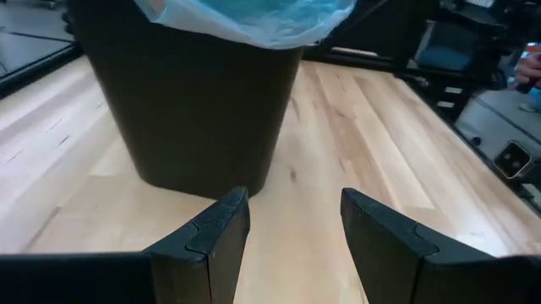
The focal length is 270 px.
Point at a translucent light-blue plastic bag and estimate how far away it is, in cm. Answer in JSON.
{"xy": [279, 24], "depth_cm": 16.3}
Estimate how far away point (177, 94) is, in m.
0.211
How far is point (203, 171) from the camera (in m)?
0.261
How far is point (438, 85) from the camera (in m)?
0.871
